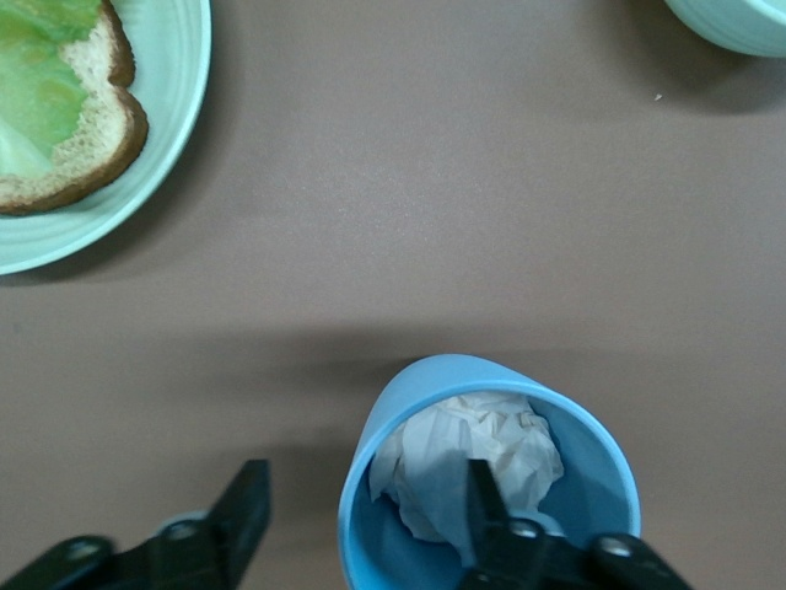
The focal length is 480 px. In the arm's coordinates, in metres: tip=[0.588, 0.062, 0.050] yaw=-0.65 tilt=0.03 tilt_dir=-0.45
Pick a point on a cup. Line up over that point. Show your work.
Cup: pixel (595, 476)
Spot straight below the gripper: (367, 480)
Offset right in the picture ~ 0.070 m
Offset up in the picture ~ 0.008 m
Picture right, in the arm's axes = (cos(yaw), sin(yaw)) = (cos(-0.65), sin(-0.65)) = (0.796, -0.605)
Picture up, in the arm's axes = (-sin(yaw), cos(yaw)) = (0.605, 0.796)
Move = offset right * picture right + offset up * picture up = 0.070 * (0.796, -0.605) + 0.008 * (0.605, 0.796) = (0.061, -0.036) m
Target = tip + move = (0.588, 0.062) + (0.061, -0.036) = (0.649, 0.026) m
Distance to move = sqrt(0.061**2 + (-0.036)**2) = 0.071 m
Lined up before moving (within 0.02 m)? 0.071 >= 0.02, so no
